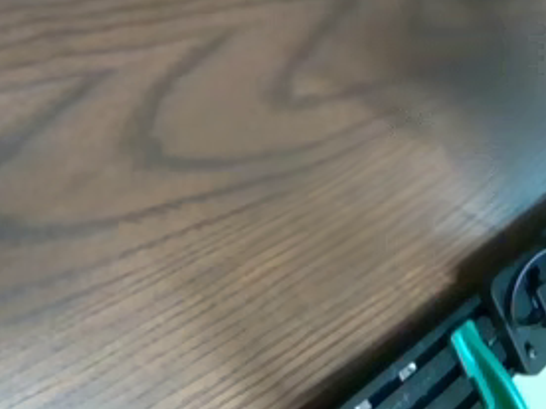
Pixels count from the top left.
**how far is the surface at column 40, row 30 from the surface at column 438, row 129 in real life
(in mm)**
265

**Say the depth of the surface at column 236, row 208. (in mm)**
346

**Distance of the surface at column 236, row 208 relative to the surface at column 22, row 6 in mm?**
144

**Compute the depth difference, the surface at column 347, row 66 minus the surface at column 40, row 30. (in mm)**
105

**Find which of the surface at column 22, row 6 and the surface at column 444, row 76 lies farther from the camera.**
surface at column 444, row 76

